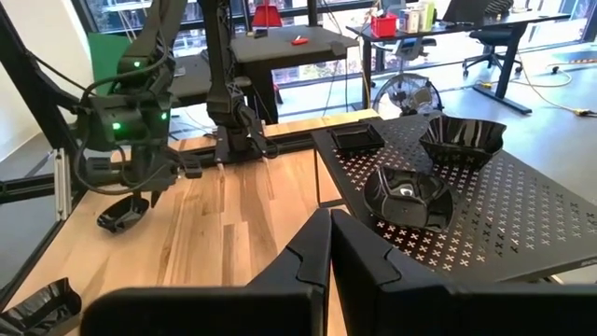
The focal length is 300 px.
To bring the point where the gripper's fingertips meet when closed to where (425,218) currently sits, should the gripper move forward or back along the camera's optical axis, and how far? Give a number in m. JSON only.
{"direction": "forward", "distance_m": 0.178}

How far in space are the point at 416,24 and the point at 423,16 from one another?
0.248 ft

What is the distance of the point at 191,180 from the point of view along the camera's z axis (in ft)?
2.24

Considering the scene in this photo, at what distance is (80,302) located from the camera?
411 millimetres

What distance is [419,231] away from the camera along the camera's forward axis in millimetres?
291

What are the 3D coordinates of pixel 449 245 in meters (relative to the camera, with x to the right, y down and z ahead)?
(0.131, 0.069, 0.273)

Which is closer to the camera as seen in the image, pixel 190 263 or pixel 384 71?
pixel 190 263

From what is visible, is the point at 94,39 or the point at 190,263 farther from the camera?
the point at 94,39

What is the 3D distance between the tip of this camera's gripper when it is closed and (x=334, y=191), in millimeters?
497

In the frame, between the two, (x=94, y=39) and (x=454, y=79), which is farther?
(x=454, y=79)

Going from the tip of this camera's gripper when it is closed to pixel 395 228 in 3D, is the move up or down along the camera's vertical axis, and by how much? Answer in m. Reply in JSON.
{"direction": "down", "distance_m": 0.040}

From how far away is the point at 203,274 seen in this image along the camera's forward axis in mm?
458

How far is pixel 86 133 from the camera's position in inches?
16.72

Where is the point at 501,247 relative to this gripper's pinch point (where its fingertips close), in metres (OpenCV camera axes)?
(0.163, 0.051, 0.155)

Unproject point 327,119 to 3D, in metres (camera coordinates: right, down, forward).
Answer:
(0.069, -0.144, 0.883)

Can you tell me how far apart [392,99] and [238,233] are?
195.4 centimetres

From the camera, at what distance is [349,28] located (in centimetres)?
275.0

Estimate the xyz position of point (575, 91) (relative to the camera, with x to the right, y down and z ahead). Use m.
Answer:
(2.653, -0.760, 2.940)

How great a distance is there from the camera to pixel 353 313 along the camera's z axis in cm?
7.5

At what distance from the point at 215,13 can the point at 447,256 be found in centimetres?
56.7

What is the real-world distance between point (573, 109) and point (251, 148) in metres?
3.15

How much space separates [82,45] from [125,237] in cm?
349.7

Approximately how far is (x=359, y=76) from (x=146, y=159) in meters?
3.19

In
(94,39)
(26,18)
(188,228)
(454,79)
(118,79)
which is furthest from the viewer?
(454,79)

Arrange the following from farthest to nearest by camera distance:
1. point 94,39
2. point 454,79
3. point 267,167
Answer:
point 454,79
point 94,39
point 267,167

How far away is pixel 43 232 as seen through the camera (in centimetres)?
59.7

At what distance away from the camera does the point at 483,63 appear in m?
3.73
